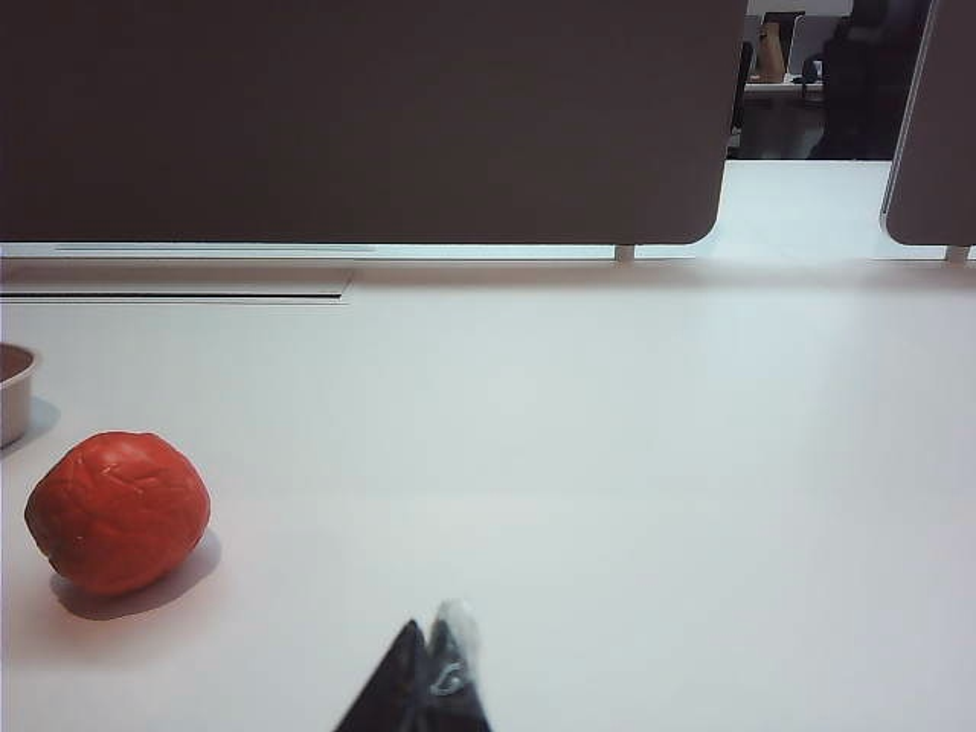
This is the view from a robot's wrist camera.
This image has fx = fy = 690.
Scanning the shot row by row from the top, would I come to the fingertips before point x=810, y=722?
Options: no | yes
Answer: yes
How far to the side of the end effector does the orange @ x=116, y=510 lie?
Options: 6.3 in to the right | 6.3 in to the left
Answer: 6.3 in to the left
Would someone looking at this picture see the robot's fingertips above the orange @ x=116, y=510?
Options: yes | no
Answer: no
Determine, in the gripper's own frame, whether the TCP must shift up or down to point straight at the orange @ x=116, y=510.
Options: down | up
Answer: down
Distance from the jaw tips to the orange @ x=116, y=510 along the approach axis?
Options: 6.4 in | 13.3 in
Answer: 6.4 in
